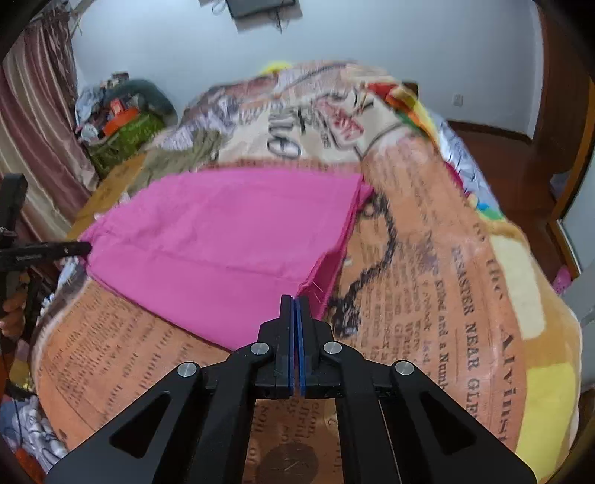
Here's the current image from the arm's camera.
Tell me by how much the spot at pixel (329, 101) is farther from the camera than the spot at pixel (137, 330).
1) 35.5 centimeters
2) 21.0 centimeters
3) 59.7 centimeters
4) 12.5 centimeters
Answer: 1
Tell me by how much the spot at pixel (308, 55) is farther from the camera than the spot at pixel (180, 330).
1) 95.1 centimeters
2) 198.2 centimeters
3) 65.9 centimeters
4) 137.3 centimeters
Answer: 1
Tell me by how much the spot at pixel (358, 60) is farther from the camera than the spot at pixel (242, 154).
1) 70.4 centimeters
2) 35.5 centimeters
3) 9.0 centimeters
4) 17.9 centimeters
Answer: 1
